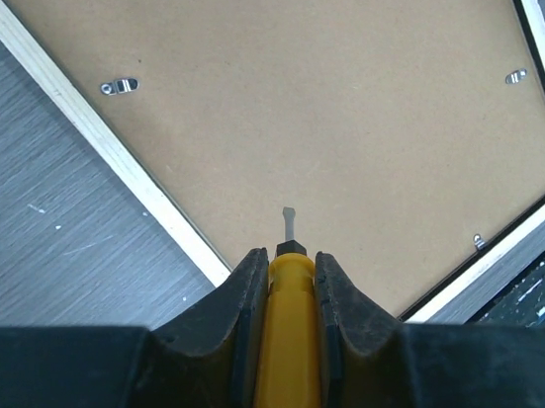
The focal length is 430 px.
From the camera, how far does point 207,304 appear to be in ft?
0.292

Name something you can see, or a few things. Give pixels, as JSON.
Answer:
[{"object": "yellow-handled screwdriver", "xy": [292, 343]}]

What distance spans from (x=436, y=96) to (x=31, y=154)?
293mm

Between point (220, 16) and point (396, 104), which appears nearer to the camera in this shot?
point (220, 16)

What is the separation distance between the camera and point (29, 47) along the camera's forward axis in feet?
0.801

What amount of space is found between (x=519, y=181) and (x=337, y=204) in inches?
7.20

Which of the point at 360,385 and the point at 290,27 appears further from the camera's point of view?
the point at 290,27

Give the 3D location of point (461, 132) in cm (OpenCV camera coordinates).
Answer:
(15.8, -5.9, 34.8)

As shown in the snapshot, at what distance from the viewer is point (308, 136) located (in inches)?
12.29

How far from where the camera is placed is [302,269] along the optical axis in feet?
0.391

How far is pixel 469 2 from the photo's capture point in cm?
32.0

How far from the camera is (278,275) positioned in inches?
4.55

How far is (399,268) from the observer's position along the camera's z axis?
367mm

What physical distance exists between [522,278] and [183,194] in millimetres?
356

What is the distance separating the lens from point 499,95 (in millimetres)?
349

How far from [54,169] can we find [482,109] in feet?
1.072

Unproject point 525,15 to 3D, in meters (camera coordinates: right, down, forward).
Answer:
(0.202, -0.150, 0.328)

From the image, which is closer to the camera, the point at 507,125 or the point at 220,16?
the point at 220,16
